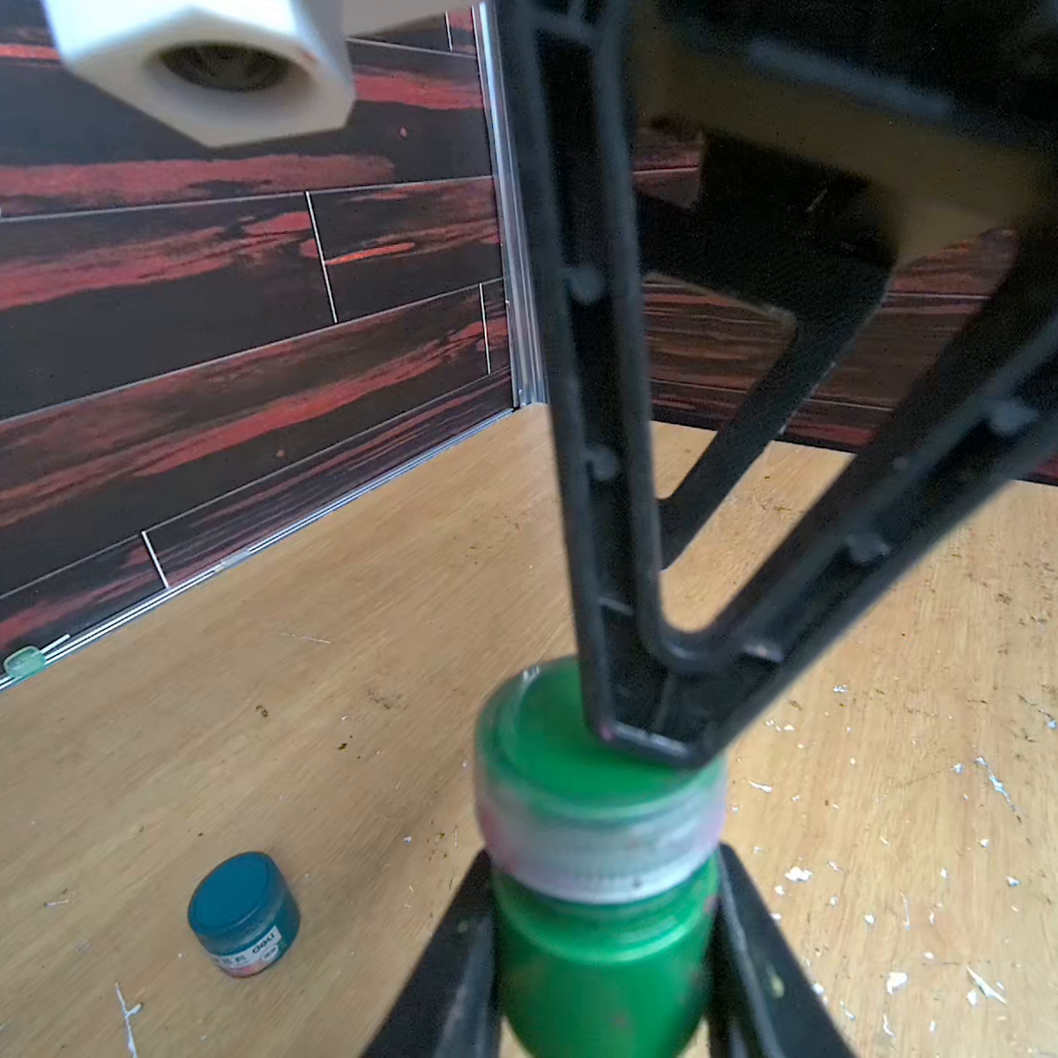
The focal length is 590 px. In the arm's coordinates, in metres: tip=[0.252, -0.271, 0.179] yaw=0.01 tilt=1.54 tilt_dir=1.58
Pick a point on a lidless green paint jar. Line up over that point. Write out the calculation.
Lidless green paint jar: at (599, 824)
Going straight down, the gripper lands at: (595, 870)
Offset right in the picture ~ 0.003 m
Offset up in the picture ~ -0.017 m (measured parallel to the ground, though from here the point appears above the landing spot)
Picture right, in the arm's axes = (cos(yaw), sin(yaw)) = (cos(0.01), sin(0.01)) = (1.000, 0.010)
Picture up, in the arm's axes = (-sin(yaw), cos(yaw)) = (-0.010, 1.000)
Move = offset right * picture right + offset up * picture up = 0.003 * (1.000, 0.010) + (-0.017) * (-0.010, 1.000) = (0.003, -0.017) m
New position = tip + move = (0.252, -0.271) + (0.003, -0.017) = (0.255, -0.288) m
Distance to move = sqrt(0.003**2 + (-0.017)**2) = 0.017 m
Already lined up (within 0.02 m)? 0.017 < 0.02, so yes
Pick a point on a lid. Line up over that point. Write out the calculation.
Lid: at (241, 883)
Going straight down, the gripper lands at: (595, 870)
Offset right in the picture ~ -0.155 m
Offset up in the picture ~ 0.090 m (measured parallel to the ground, though from here the point appears below the landing spot)
Picture right, in the arm's axes = (cos(yaw), sin(yaw)) = (cos(0.01), sin(0.01)) = (1.000, 0.010)
Picture up, in the arm's axes = (-sin(yaw), cos(yaw)) = (-0.010, 1.000)
Move = offset right * picture right + offset up * picture up = -0.155 * (1.000, 0.010) + 0.090 * (-0.010, 1.000) = (-0.156, 0.088) m
New position = tip + move = (0.252, -0.271) + (-0.156, 0.088) = (0.096, -0.183) m
Distance to move = sqrt((-0.156)**2 + 0.088**2) = 0.179 m
Already lined up (within 0.02 m)? 0.179 >= 0.02, so no
